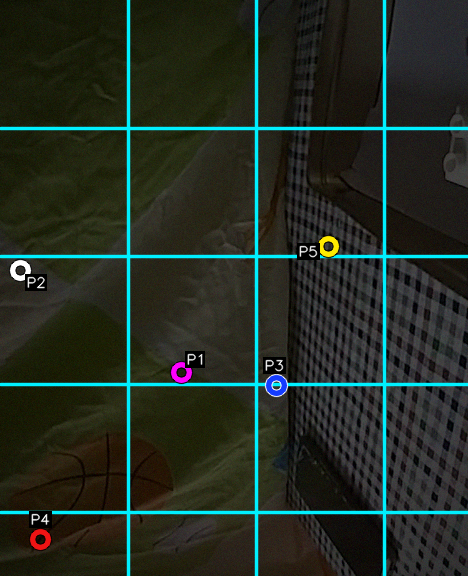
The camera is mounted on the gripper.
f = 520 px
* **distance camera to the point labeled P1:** 459 millimeters
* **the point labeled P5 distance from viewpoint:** 404 millimeters
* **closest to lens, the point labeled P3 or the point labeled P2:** the point labeled P2
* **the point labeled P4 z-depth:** 432 millimeters
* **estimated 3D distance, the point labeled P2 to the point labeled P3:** 244 millimeters
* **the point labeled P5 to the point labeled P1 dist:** 175 millimeters
